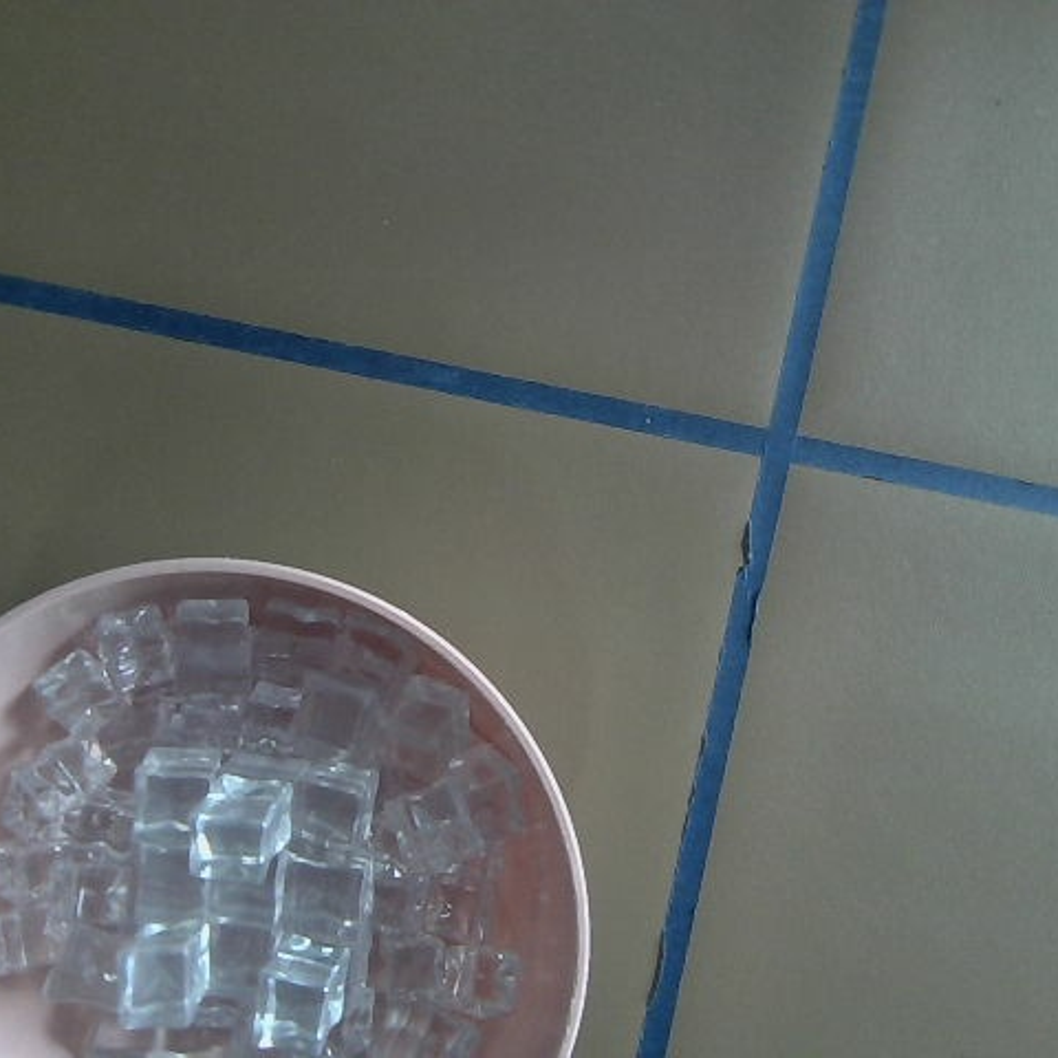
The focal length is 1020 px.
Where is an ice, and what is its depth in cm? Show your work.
Location: (166, 970)
Edges: (122, 975), (208, 975)
Size in pixels = 208 - 122 = 86 px
Physical size ~ 2.7 cm
Distance from the camera = focal length * physical size / size in pixels = 1020 * 2.7 / 86 = 32.0 cm
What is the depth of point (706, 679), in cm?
36.8
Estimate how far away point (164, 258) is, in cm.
35.9
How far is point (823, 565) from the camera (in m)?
0.366
